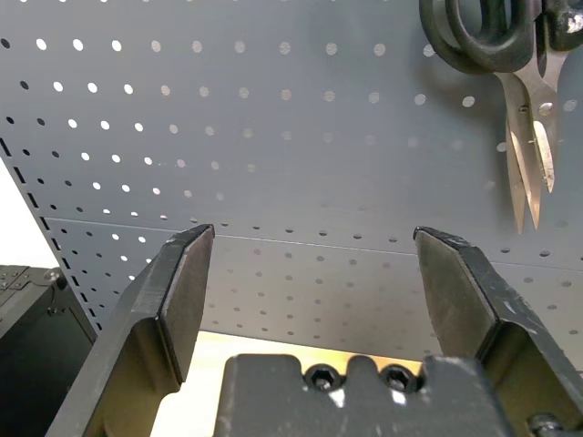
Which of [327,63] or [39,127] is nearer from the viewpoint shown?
[327,63]

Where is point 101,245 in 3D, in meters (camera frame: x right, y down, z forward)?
(-0.152, 0.021, 0.289)

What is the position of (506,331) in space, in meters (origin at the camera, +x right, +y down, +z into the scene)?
(0.046, 0.024, 0.075)

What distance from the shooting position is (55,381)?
544mm

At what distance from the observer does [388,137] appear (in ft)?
0.646

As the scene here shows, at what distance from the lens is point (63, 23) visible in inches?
7.71

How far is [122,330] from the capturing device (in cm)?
7.7

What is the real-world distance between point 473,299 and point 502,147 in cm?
13.7

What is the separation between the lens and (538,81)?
0.146 meters

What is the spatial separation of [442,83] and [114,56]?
0.178 meters

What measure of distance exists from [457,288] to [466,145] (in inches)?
4.90

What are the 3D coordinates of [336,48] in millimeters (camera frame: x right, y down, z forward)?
(23, -85, 177)

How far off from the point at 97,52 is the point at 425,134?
18.8 centimetres

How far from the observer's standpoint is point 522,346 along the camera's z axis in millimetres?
72

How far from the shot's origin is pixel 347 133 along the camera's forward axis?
0.200m

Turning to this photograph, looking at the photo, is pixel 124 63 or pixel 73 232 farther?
pixel 73 232

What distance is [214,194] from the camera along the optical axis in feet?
0.788

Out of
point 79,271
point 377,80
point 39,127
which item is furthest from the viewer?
point 79,271

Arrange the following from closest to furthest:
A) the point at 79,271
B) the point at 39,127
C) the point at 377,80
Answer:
the point at 377,80 → the point at 39,127 → the point at 79,271

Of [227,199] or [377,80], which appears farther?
[227,199]

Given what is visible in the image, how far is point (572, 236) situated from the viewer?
21.0 centimetres

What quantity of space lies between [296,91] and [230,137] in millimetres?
49

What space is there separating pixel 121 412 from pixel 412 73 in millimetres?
180
